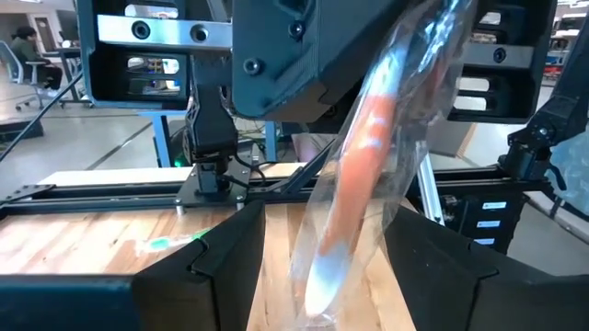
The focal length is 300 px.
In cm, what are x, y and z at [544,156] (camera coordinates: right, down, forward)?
(45.6, -2.1, 54.2)

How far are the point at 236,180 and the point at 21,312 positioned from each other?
52.4 centimetres

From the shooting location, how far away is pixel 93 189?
22.92 inches

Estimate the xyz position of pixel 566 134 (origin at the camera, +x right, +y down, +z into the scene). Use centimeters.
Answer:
(45.5, -5.7, 49.7)

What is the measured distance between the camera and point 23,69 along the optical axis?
429.4 centimetres

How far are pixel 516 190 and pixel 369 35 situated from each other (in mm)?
638

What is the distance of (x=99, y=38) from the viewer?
0.354 feet

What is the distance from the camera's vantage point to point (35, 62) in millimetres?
4327

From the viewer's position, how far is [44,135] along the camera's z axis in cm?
378.1

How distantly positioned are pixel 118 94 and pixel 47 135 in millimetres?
4826

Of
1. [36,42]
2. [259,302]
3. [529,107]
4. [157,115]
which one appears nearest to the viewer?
[529,107]

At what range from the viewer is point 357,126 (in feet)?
0.257

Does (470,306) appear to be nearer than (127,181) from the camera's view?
Yes

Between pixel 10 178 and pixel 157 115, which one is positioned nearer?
pixel 157 115

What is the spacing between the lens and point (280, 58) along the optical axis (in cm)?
9.7

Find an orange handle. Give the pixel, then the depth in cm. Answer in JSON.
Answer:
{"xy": [363, 165], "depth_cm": 8.0}

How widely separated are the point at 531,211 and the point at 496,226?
2028mm

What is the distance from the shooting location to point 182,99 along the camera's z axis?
129 millimetres
